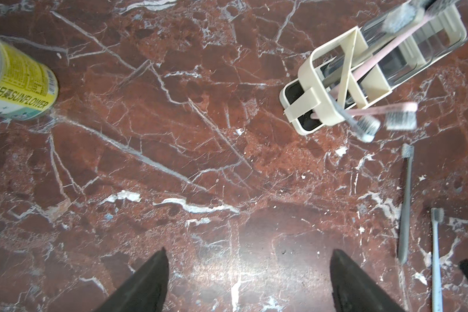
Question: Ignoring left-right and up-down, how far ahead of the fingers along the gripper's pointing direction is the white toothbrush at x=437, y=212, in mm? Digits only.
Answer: 190

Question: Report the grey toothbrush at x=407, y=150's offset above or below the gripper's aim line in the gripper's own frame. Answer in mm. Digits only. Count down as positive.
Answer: 65

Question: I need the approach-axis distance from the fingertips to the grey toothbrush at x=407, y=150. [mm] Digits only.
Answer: 238

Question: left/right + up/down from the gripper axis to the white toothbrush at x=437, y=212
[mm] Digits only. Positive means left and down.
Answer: (-322, 151)

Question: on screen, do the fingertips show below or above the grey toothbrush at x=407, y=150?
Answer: below

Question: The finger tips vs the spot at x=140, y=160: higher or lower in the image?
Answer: lower

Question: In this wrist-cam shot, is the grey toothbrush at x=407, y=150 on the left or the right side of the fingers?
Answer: right

